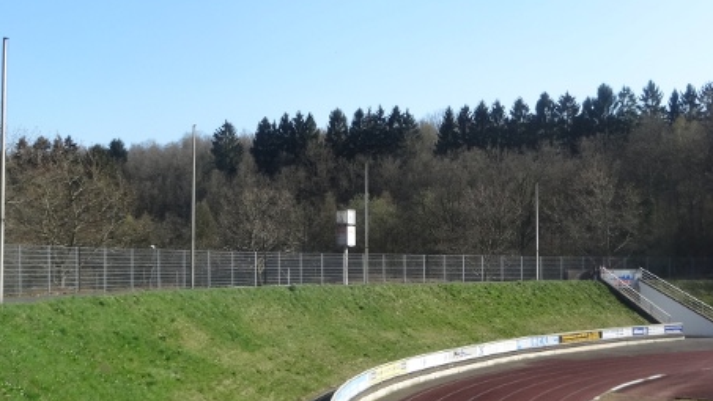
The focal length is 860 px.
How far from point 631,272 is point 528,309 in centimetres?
1506

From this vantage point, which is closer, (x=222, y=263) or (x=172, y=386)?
(x=172, y=386)

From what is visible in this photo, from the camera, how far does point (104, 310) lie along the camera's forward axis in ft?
94.4

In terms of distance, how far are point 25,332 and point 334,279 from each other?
31681 millimetres

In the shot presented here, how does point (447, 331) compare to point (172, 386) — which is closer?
point (172, 386)

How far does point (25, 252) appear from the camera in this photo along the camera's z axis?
3675 centimetres

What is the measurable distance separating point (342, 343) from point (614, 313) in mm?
28595

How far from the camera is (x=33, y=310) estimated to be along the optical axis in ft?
82.6

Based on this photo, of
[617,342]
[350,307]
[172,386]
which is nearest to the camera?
[172,386]

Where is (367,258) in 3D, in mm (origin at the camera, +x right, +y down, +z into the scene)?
(669, 3704, 53809)

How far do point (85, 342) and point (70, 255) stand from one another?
15.6 meters

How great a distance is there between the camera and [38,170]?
2327 inches

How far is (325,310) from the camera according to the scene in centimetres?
4297

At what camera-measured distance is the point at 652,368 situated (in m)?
43.4

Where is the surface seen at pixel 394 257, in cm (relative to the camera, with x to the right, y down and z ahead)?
(252, 387, 5778)

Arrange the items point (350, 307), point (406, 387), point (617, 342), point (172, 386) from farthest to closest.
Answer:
1. point (617, 342)
2. point (350, 307)
3. point (406, 387)
4. point (172, 386)

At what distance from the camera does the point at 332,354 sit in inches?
1471

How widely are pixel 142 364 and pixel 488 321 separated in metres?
30.5

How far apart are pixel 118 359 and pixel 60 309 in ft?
11.0

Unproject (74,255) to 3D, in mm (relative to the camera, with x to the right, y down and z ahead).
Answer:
(-13029, 2565, 39208)

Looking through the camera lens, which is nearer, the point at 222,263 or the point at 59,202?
the point at 222,263

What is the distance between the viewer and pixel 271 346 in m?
34.9

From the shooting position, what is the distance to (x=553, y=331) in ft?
177
